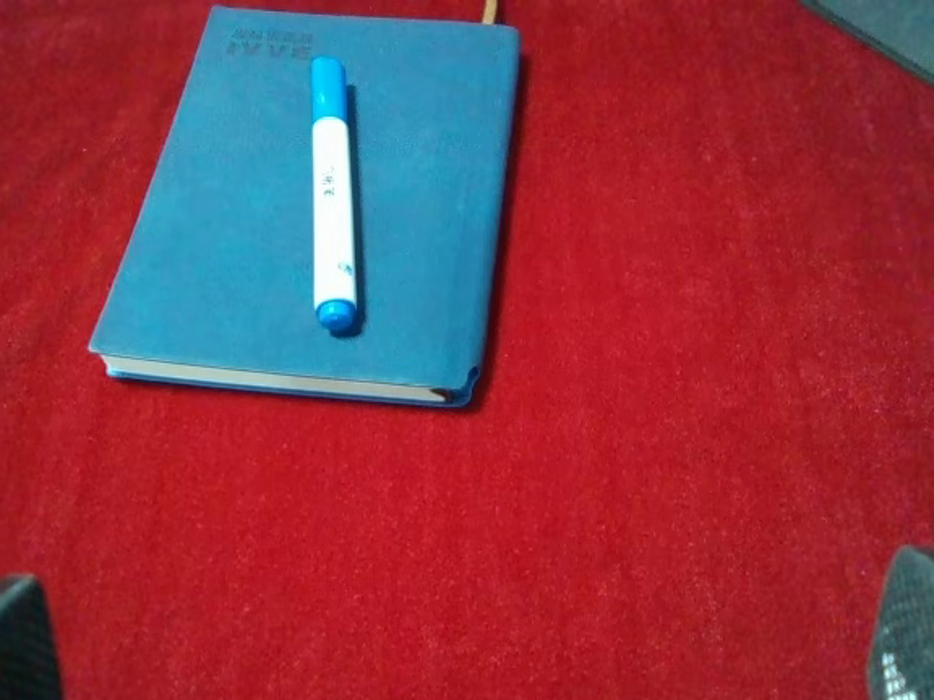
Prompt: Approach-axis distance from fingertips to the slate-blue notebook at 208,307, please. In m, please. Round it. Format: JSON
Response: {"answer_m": 0.27}

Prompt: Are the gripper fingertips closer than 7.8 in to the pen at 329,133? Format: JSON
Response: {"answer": false}

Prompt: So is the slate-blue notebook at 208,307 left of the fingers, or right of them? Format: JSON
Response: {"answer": "left"}

